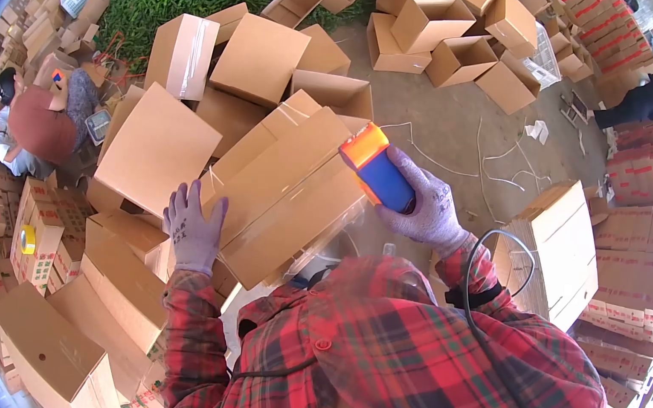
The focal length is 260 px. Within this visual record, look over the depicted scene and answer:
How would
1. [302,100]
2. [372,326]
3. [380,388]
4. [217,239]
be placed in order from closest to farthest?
[380,388] < [372,326] < [217,239] < [302,100]

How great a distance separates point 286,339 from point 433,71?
1531mm

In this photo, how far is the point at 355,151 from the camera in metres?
0.326

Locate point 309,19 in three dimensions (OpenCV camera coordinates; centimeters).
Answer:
(-12.9, -119.4, 139.0)

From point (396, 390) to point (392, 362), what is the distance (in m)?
0.032

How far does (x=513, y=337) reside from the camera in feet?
0.579

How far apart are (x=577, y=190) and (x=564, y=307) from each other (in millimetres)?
448

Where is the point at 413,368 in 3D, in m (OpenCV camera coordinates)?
(0.072, 0.141, 0.182)

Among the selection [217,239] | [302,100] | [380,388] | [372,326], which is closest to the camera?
[380,388]

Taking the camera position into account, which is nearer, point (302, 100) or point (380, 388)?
point (380, 388)

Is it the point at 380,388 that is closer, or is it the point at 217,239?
the point at 380,388

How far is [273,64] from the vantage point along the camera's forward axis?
3.078ft

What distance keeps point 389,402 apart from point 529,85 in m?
1.768

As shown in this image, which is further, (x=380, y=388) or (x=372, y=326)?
(x=372, y=326)

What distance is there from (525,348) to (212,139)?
2.949ft

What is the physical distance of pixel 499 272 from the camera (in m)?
0.778

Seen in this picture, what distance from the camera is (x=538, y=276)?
618mm

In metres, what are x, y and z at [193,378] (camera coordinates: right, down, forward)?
(-0.181, 0.231, 0.257)

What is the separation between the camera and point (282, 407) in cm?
16.9

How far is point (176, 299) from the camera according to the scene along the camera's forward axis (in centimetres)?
29.8

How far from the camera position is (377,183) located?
13.01 inches

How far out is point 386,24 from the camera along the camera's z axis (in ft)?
3.858

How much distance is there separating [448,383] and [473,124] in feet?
5.112
